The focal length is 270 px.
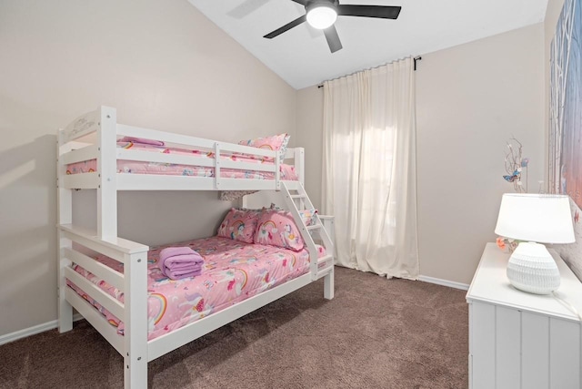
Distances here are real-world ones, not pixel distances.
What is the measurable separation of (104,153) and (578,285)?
95.9 inches

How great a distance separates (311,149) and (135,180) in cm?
289

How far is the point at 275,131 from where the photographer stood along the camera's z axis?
154 inches

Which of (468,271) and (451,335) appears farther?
(468,271)

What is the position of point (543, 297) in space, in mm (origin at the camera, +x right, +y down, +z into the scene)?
(1066, 434, 1127)

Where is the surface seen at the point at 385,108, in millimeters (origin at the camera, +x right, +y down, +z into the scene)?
(1173, -1065, 3324)

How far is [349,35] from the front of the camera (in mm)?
2965

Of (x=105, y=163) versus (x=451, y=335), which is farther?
(x=451, y=335)

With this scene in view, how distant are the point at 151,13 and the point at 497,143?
363cm

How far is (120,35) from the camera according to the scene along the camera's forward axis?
234 centimetres

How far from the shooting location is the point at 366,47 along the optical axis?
3.11 m

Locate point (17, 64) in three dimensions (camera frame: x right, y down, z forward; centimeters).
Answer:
(-193, -92, 188)

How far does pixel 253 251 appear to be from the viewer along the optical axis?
7.63 feet

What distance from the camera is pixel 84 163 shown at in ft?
5.66

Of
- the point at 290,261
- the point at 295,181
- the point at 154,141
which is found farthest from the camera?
the point at 295,181

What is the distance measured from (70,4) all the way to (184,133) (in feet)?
4.14

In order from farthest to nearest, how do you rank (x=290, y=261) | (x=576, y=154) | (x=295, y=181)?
(x=295, y=181) > (x=290, y=261) > (x=576, y=154)

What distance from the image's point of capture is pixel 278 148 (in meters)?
2.49

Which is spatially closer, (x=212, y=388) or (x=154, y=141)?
(x=212, y=388)

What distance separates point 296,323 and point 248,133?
2.37 metres

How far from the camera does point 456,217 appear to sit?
2928 millimetres

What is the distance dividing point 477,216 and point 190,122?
3204 mm

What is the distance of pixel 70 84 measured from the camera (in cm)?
210
